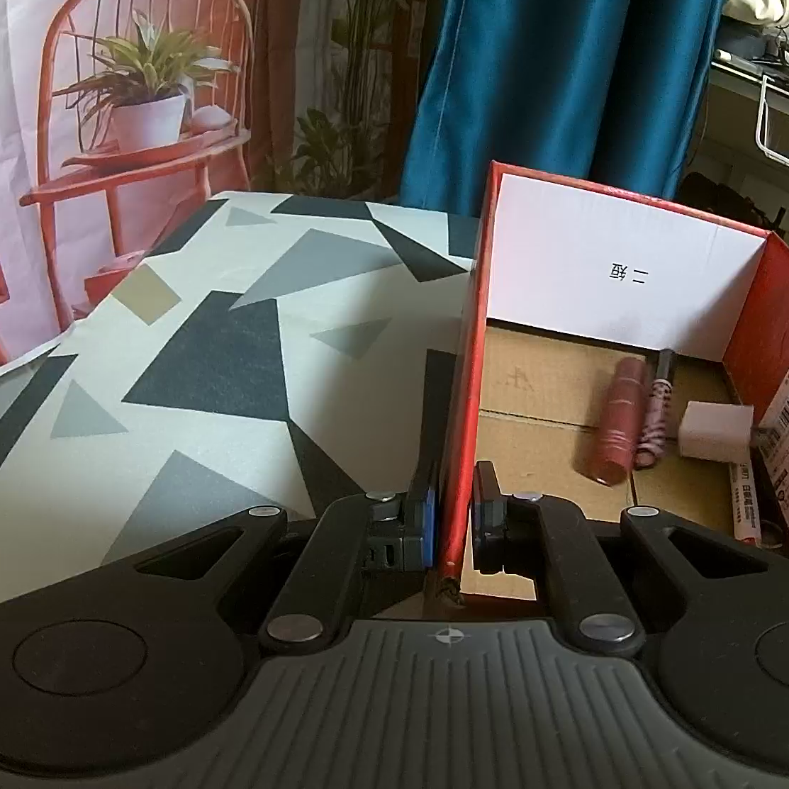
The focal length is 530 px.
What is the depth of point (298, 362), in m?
0.352
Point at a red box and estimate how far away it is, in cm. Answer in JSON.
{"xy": [734, 298], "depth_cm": 38.1}
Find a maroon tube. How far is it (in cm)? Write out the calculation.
Location: (620, 422)
Edges: (599, 416), (641, 425)
Size in the image = sqrt((641 - 599)^2 + (425 - 416)^2) = 43 px
True size: about 2.8 cm
Distance from the camera = focal length * true size / size in the image = 530 * 2.8 / 43 = 34.5 cm
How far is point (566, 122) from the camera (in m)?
0.537
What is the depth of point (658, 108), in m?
0.561
